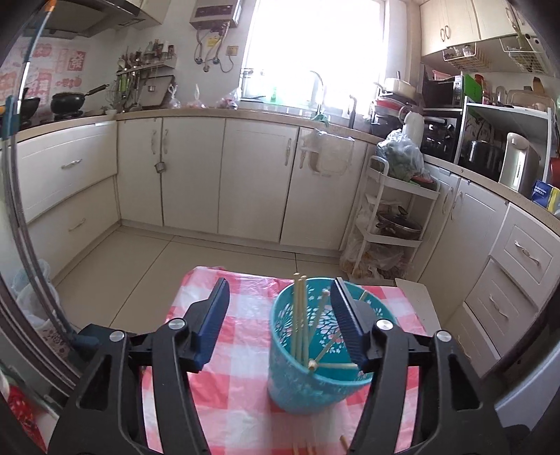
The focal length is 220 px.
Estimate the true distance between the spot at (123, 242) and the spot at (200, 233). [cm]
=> 53.1 centimetres.
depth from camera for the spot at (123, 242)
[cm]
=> 110.8 centimetres.
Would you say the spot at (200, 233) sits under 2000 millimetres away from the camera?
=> Yes.
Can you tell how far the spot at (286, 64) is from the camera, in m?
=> 1.299 metres.
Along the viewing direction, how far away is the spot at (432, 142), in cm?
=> 107.0 centimetres.
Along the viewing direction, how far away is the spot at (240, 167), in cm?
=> 107.8 centimetres.
